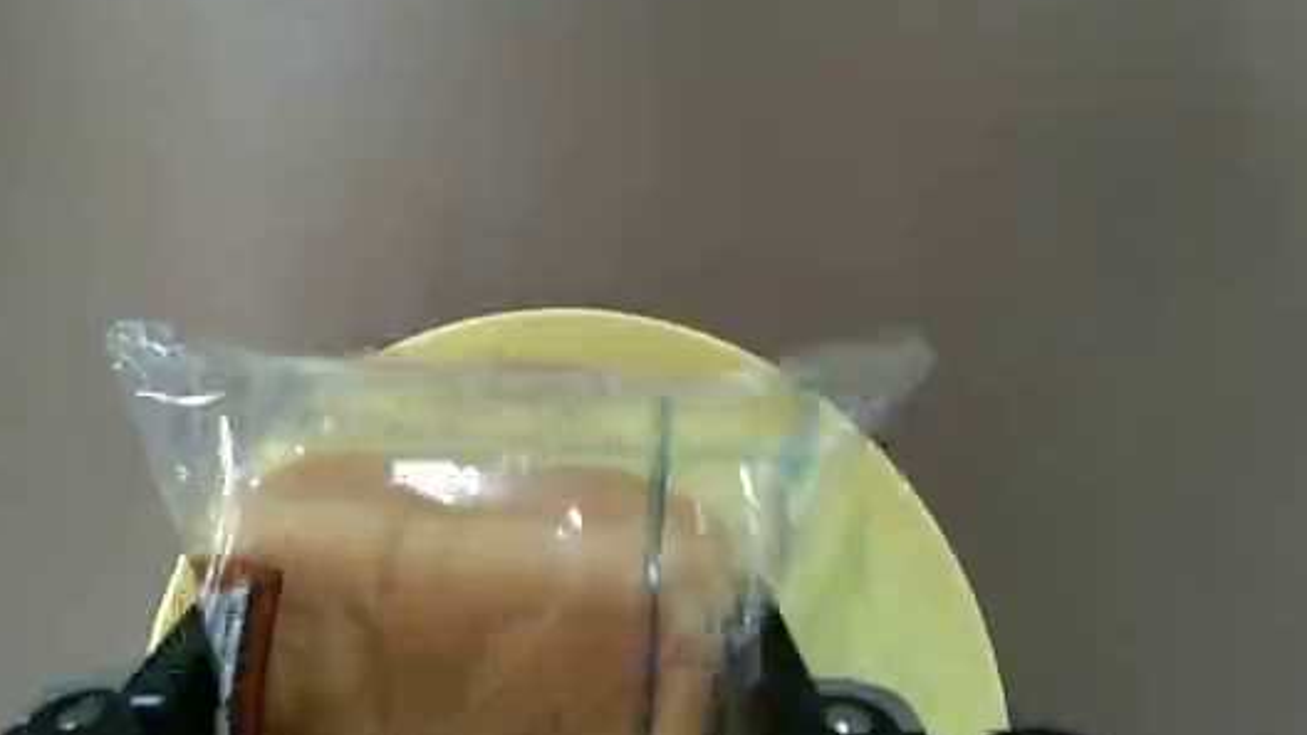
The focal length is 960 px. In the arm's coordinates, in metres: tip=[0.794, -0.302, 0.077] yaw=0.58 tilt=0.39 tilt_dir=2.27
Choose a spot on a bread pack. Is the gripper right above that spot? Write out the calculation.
Bread pack: pixel (469, 624)
Going straight down, the gripper lands at: (495, 602)
Gap right in the picture ≈ 0.000 m
Gap up in the picture ≈ -0.002 m
Picture right, in the arm's axes = (cos(yaw), sin(yaw)) = (cos(0.58), sin(0.58)) = (0.836, 0.548)
Picture up, in the arm's axes = (-sin(yaw), cos(yaw)) = (-0.548, 0.836)
Move = gap right · picture right + gap up · picture up = 0.000 · (0.836, 0.548) + (-0.002) · (-0.548, 0.836) = (0.001, -0.002) m
Target = tip + move = (0.794, -0.302) + (0.001, -0.002) = (0.795, -0.304) m
Length of the move = √(0.001² + (-0.002)²) = 0.002 m
Lined up (within 0.02 m)? 0.002 < 0.02, so yes
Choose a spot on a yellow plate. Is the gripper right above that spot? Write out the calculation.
Yellow plate: pixel (887, 550)
Going straight down, the gripper lands at: (495, 602)
Gap right in the picture ≈ 0.080 m
Gap up in the picture ≈ 0.007 m
Picture right, in the arm's axes = (cos(yaw), sin(yaw)) = (cos(0.58), sin(0.58)) = (0.836, 0.548)
Picture up, in the arm's axes = (-sin(yaw), cos(yaw)) = (-0.548, 0.836)
Move = gap right · picture right + gap up · picture up = 0.080 · (0.836, 0.548) + 0.007 · (-0.548, 0.836) = (0.063, 0.050) m
Target = tip + move = (0.794, -0.302) + (0.063, 0.050) = (0.857, -0.252) m
Length of the move = √(0.063² + 0.050²) = 0.080 m
Lined up (within 0.02 m)? 0.080 ≥ 0.02, so no
